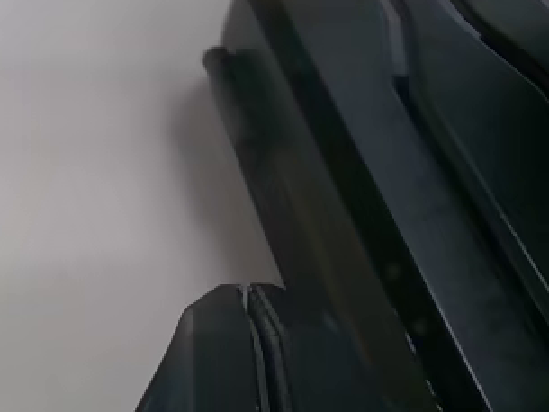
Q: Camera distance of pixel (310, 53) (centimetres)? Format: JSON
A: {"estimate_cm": 13.3}
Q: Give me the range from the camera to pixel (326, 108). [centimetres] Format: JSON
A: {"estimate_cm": 12.5}
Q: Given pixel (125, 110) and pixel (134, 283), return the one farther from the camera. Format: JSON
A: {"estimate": "pixel (125, 110)"}
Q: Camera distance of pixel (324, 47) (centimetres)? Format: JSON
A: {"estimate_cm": 13.5}
